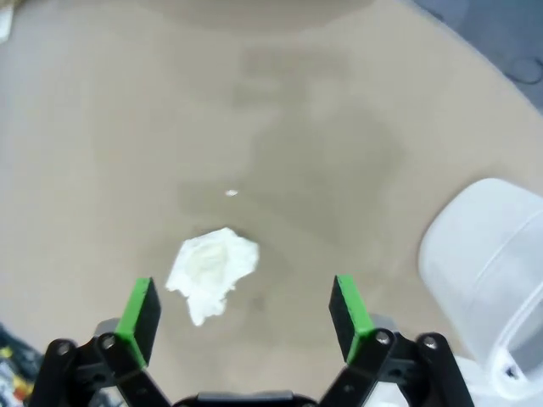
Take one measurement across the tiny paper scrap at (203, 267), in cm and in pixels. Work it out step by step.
Real span ≈ 5.8 cm
Opposite edges: (180, 251), (232, 289)
Span in the image = √((232 − 180)² + (289 − 251)²) = 64 px
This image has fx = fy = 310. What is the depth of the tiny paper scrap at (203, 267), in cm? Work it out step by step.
Distance = focal length × real span ÷ span in the image = 310 × 5.8 ÷ 64 = 28.1 cm
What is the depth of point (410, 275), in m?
0.269
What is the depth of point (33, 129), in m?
0.236
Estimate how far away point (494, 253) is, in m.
0.164
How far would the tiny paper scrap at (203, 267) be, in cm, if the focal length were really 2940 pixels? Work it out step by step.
Distance = focal length × real span ÷ span in the image = 2940 × 5.8 ÷ 64 = 266.4 cm
